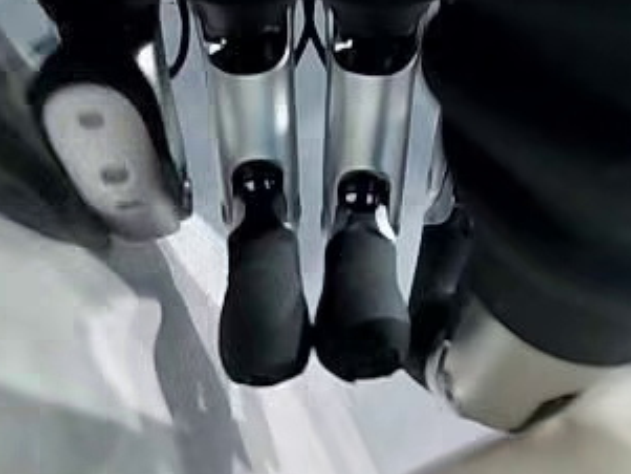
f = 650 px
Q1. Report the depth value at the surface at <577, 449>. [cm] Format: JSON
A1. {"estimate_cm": 12.4}

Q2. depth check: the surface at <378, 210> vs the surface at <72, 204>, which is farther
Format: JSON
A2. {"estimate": "surface at <378, 210>"}

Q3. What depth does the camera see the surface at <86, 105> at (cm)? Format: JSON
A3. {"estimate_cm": 9.8}

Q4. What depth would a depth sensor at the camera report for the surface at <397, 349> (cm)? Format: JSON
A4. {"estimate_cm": 11.9}

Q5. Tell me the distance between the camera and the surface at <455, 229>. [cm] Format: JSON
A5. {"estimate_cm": 13.3}

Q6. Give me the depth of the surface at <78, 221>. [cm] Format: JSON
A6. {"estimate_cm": 11.4}

